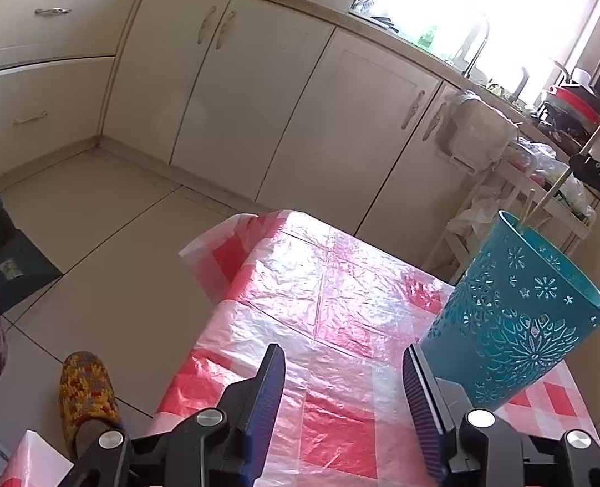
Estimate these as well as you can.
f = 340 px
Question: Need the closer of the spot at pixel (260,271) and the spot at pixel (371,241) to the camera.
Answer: the spot at pixel (260,271)

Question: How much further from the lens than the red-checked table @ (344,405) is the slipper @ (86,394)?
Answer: 7.8 in

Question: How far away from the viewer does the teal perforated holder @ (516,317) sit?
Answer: 7.7 in

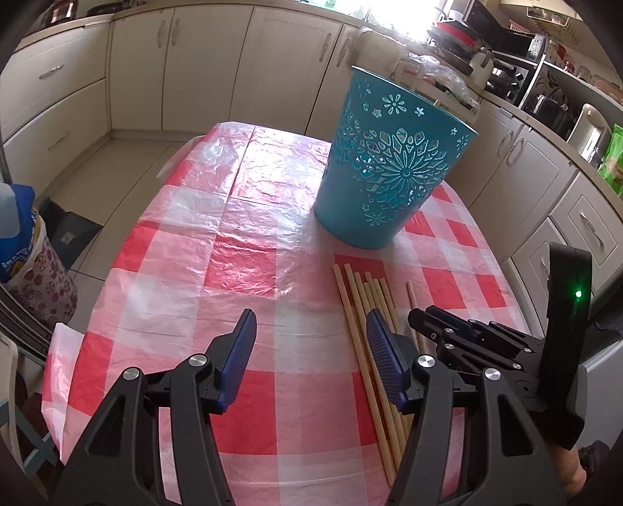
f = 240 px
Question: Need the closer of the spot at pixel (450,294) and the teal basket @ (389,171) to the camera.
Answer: the teal basket @ (389,171)

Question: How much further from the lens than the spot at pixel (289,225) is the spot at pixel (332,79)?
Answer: 23.2 in

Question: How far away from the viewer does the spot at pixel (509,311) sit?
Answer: 10.0 in

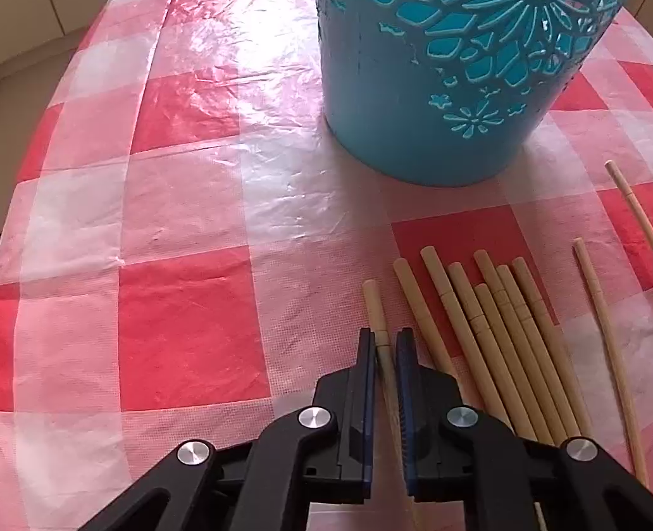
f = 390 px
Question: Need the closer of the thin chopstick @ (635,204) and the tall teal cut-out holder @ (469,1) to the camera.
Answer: the tall teal cut-out holder

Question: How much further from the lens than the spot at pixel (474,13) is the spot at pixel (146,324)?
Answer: 2.2 in

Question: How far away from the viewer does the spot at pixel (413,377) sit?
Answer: 3.7 in

